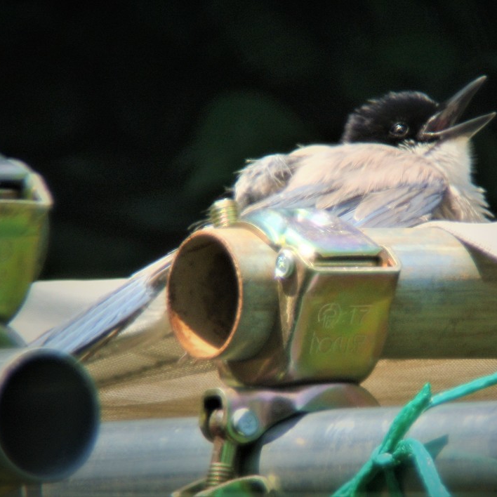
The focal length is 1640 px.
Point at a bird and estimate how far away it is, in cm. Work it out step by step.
Pixel: (340, 180)
Opposite edges: (34, 342), (494, 116)
Size in the image = sqrt((494 - 34)^2 + (342 - 116)^2) = 513 px
True size: about 20.0 cm
Depth = focal length * true size / size in the image = 1640 * 20.0 / 513 = 63.9 cm
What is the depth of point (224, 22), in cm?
66.8
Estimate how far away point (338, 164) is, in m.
0.636
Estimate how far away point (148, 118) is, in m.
0.682
